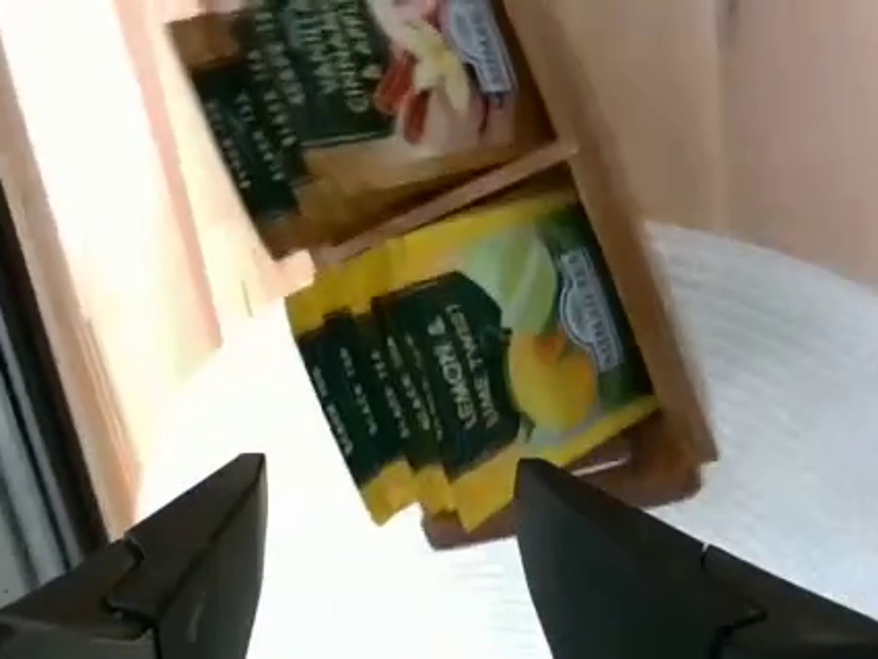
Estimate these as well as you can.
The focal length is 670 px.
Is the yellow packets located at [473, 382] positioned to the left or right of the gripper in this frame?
Right
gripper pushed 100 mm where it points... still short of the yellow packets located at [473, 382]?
Nope
